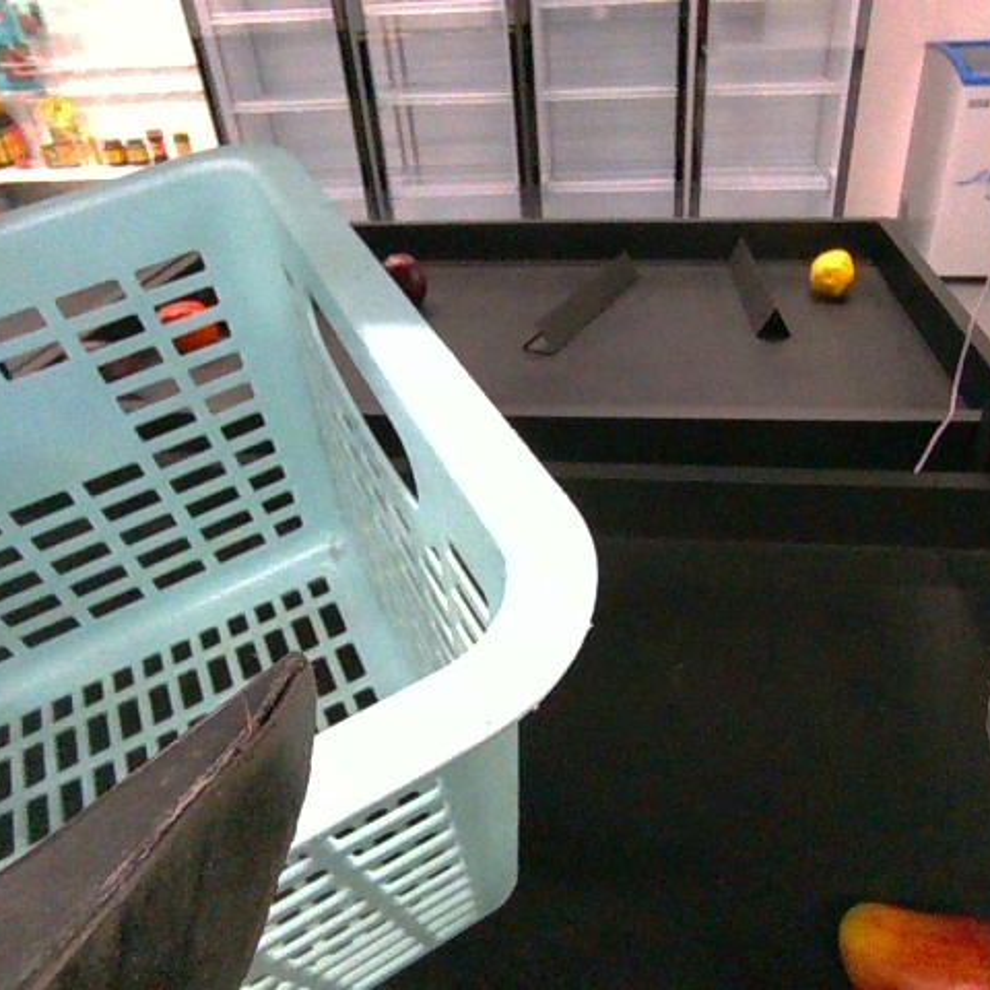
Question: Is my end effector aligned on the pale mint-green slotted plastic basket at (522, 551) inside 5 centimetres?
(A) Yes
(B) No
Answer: (A)

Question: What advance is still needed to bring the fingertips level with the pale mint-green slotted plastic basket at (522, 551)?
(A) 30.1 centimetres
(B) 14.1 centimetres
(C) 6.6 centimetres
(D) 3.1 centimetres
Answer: (C)

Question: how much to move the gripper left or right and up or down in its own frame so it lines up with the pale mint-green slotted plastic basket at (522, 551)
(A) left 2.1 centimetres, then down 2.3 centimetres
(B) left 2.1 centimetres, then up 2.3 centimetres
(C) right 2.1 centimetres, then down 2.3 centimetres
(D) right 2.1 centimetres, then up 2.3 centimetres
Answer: (A)

